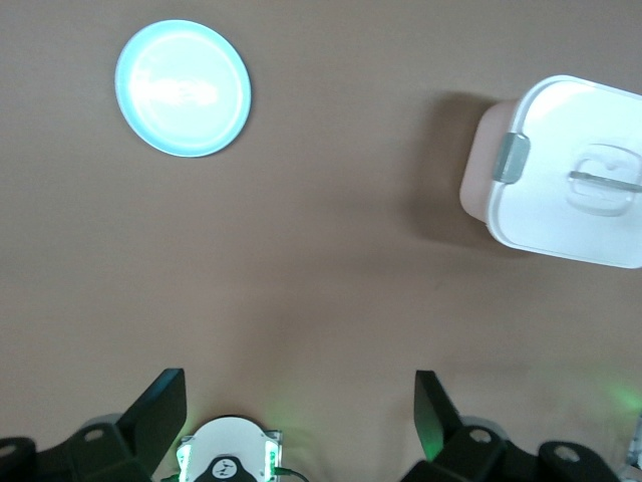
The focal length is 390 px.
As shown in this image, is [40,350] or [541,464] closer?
[541,464]

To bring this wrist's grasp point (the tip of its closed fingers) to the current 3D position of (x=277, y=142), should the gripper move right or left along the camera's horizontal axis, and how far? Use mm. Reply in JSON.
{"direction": "left", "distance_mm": 63}

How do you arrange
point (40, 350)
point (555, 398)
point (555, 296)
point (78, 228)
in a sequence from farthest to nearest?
point (555, 398) > point (555, 296) > point (40, 350) > point (78, 228)

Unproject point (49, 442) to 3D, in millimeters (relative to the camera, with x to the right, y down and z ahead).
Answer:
(-489, 350, 687)

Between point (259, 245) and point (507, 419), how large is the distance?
26.43 inches

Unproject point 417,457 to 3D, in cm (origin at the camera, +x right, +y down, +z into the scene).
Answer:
(20.4, 46.1, 83.9)

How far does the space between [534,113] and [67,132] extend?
0.651 metres

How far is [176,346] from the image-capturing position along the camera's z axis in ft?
2.220

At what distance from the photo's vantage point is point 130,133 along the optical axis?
57.3cm

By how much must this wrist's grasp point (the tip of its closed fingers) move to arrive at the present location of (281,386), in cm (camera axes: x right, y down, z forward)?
(-7.0, 20.3, 56.9)

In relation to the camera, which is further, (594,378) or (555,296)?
(594,378)

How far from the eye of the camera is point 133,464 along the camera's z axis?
0.088 meters

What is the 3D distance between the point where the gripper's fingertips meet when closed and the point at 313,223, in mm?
503

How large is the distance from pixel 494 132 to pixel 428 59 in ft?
0.515

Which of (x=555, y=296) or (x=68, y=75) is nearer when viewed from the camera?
(x=68, y=75)

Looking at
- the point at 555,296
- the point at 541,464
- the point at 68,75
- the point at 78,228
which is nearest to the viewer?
the point at 541,464

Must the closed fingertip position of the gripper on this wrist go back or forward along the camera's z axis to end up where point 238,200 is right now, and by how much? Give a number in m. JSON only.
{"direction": "forward", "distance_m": 0.462}

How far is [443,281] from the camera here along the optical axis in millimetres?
730

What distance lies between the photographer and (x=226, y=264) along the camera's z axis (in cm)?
65.2

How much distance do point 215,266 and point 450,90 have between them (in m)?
0.485

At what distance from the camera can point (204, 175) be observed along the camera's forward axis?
606mm

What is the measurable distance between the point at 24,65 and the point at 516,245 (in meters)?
0.733

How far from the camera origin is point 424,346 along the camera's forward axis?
0.763m

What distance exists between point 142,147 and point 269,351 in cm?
40.4

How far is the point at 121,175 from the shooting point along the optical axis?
0.587 metres

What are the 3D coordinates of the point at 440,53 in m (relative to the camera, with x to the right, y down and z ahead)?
(0.186, -0.305, 0.615)

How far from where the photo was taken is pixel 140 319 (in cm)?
65.3
